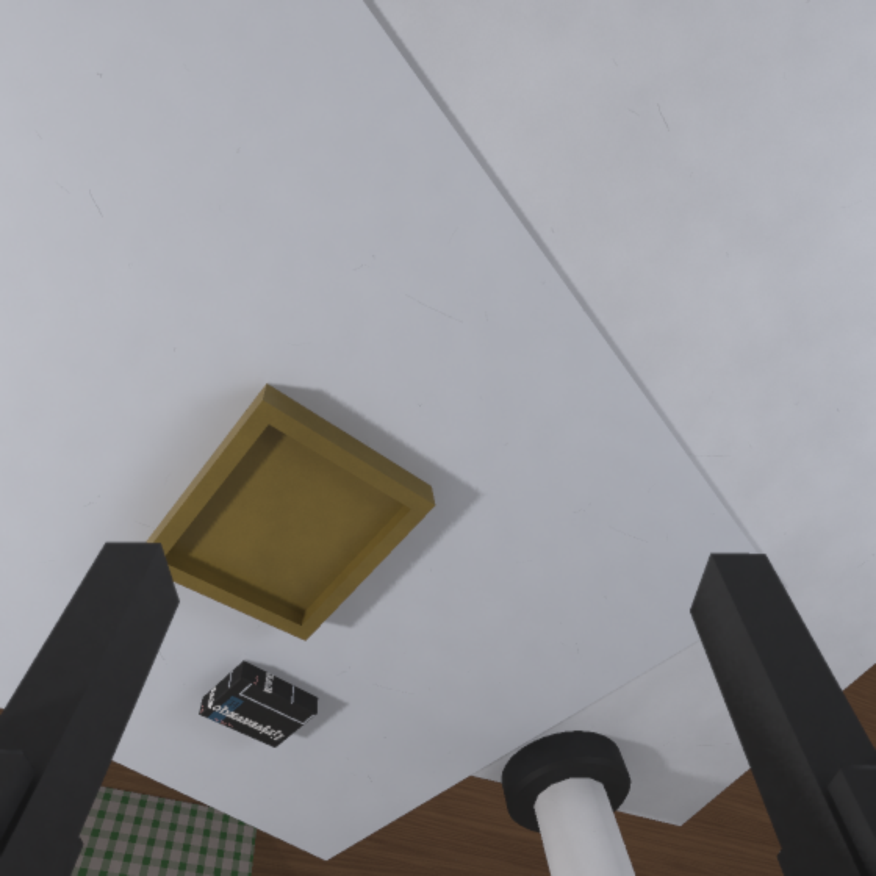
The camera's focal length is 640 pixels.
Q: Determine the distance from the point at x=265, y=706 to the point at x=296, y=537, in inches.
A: 4.8
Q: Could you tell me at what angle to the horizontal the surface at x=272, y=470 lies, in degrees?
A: 0
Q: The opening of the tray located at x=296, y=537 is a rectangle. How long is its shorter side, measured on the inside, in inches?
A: 3.1
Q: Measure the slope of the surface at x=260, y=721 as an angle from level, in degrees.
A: 0
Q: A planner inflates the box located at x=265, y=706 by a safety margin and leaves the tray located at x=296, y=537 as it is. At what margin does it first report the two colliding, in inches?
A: 1.8
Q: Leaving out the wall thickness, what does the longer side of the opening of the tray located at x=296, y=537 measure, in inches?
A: 3.7
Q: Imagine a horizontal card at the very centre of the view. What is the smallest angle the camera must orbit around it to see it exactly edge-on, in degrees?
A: 59
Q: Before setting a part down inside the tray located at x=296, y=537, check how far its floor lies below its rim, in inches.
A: 0.3
